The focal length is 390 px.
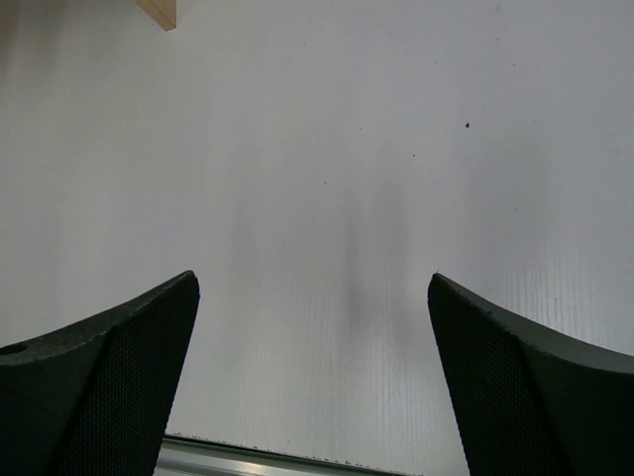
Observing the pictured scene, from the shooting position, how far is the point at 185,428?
0.366m

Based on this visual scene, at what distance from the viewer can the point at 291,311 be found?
13.81 inches

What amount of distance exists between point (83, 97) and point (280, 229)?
1.064ft

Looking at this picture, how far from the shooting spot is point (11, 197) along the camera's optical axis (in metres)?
0.490

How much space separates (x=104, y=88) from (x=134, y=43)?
6.6 cm

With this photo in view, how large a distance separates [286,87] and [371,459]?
1.136 ft

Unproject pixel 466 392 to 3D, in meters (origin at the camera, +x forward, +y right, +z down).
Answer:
(0.111, 0.042, 0.044)

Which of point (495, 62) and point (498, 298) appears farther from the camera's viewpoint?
point (495, 62)

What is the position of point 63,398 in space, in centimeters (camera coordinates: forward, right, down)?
(7.6, -5.1, 3.2)

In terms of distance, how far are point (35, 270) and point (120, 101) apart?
225mm

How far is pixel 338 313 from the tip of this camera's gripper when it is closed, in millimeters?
195

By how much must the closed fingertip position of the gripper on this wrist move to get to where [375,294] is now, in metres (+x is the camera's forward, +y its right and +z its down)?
(0.180, 0.052, 0.030)

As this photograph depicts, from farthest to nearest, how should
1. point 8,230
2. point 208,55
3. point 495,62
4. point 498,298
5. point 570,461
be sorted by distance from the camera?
point 8,230 → point 208,55 → point 495,62 → point 498,298 → point 570,461

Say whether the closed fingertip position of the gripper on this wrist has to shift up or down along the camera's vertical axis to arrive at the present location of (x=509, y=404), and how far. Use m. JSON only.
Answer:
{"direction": "down", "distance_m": 0.018}

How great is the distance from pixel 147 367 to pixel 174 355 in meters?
0.020

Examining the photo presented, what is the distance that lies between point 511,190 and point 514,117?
6.2 centimetres

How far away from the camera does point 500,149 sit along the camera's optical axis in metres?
0.316

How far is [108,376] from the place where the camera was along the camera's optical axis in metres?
0.091

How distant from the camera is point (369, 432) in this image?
0.315 metres

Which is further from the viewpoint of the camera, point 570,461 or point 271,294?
point 271,294

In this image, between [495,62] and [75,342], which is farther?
[495,62]

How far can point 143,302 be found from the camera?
11.3cm

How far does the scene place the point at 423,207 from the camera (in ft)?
1.076

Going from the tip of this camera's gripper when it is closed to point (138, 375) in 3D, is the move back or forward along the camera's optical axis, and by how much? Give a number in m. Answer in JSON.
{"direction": "back", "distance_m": 0.044}

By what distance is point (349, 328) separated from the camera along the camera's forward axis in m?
0.332

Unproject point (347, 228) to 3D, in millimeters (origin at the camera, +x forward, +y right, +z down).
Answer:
(346, 26, -8)

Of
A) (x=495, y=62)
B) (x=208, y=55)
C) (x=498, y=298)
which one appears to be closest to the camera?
(x=498, y=298)
